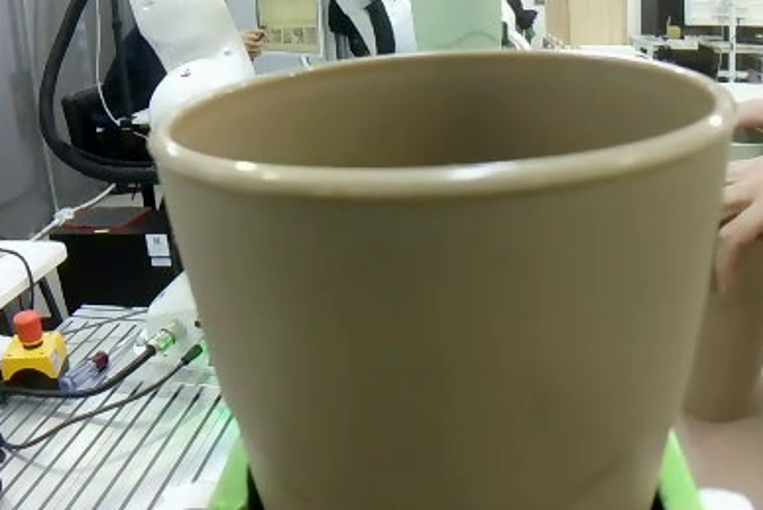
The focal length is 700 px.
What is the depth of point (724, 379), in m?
0.496
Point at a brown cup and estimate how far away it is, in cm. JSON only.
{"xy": [736, 329], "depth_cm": 47.7}
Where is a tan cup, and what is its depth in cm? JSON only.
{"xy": [435, 245], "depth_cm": 6.0}
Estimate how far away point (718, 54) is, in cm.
479.6
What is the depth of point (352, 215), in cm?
6.0
